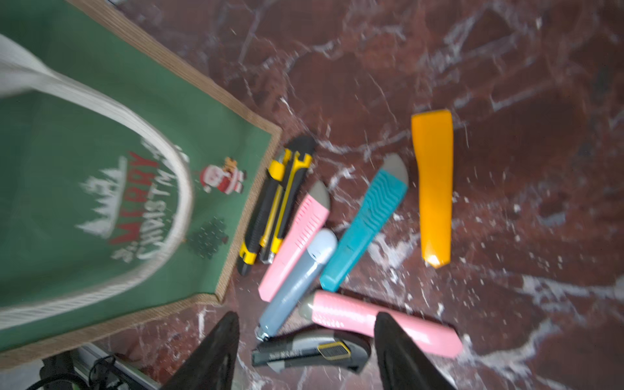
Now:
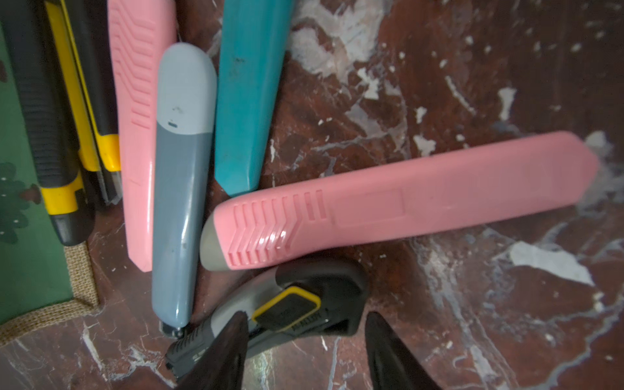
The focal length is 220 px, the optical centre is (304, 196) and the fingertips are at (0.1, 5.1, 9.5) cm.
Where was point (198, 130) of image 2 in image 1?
[322, 262]
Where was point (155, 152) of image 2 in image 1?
[299, 258]
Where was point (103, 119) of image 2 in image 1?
[281, 232]
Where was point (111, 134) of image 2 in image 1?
[281, 238]
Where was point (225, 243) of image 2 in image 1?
[315, 309]
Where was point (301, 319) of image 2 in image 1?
[338, 357]
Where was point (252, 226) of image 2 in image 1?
[330, 309]
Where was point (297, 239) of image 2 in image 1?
[348, 323]
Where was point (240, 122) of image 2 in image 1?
[340, 266]
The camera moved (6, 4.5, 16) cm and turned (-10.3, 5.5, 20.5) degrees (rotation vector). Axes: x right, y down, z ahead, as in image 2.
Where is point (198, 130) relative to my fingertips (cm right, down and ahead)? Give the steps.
Same point in image 1: (322, 262)
Lens distortion: small
Without the rotation = (322, 262) rotated by (10.3, -5.5, -20.5) degrees = (315, 215)
Shift in x = 315 - 198 = 117 px
Pixels from centre = 315 - 304 = 11 px
Depth = (focal length * move right - pixels from centre * move ahead) / shift = (220 * 6 - 11 * 16) / 117 = (1320 - 176) / 117 = 1144 / 117 = 9.8 cm
Right of the camera ≈ -4.7 cm
Down from the camera ≈ -2.7 cm
From the fingertips = (right, down, depth) - fingertips = (-4.7, -2.7, 9.8) - (0.1, 5.1, 9.5) = (-4.8, -7.8, 0.3) cm
Would closing now pinch that exact spot? no
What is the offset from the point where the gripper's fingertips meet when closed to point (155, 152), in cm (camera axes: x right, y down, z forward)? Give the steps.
Same point in image 1: (299, 258)
Lens distortion: small
Without the rotation = (299, 258) rotated by (10.3, -5.5, -20.5) degrees = (293, 219)
Shift in x = 293 - 155 = 138 px
Pixels from centre = 293 - 304 = -11 px
Depth = (focal length * move right - pixels from centre * move ahead) / shift = (220 * 6 - (-11) * 16) / 138 = (1320 - (-176)) / 138 = 1496 / 138 = 10.8 cm
Right of the camera ≈ -7.3 cm
Down from the camera ≈ -2.0 cm
From the fingertips = (right, down, depth) - fingertips = (-7.3, -2.0, 10.8) - (0.1, 5.1, 9.5) = (-7.4, -7.1, 1.3) cm
Would closing now pinch that exact spot? no
